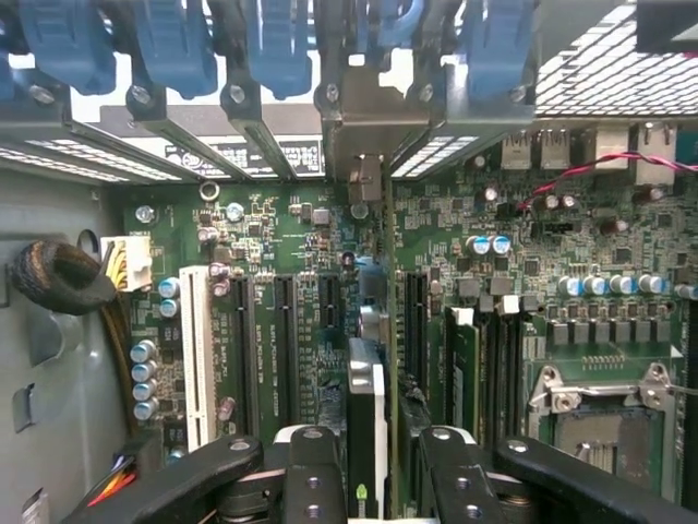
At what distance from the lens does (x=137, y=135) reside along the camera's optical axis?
8.00 inches

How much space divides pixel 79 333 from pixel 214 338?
0.056m

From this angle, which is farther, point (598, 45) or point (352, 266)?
point (352, 266)

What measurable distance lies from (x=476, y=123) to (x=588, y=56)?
42 millimetres

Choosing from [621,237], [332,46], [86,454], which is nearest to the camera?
[332,46]

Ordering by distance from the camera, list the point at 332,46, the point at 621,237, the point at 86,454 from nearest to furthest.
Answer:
the point at 332,46 < the point at 86,454 < the point at 621,237

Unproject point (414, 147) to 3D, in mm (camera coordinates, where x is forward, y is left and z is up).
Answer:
(125, -19, 35)

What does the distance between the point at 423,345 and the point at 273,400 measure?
0.256 feet

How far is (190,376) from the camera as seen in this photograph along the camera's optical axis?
197 mm

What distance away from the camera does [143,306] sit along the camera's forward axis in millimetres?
204

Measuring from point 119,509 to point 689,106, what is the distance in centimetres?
21.6

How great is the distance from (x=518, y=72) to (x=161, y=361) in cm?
19.3

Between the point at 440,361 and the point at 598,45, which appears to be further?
the point at 440,361

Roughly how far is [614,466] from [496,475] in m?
0.173

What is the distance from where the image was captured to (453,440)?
0.104 m

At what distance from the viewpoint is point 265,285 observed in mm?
206

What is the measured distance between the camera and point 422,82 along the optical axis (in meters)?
0.095

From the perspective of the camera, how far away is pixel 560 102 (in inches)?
6.03

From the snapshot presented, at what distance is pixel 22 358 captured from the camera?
0.146 m

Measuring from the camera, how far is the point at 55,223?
0.164m

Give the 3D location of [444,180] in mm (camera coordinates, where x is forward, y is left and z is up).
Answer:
(206, -46, 41)

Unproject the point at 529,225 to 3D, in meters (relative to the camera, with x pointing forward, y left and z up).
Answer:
(0.209, -0.088, 0.020)

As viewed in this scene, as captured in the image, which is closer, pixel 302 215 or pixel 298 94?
pixel 298 94
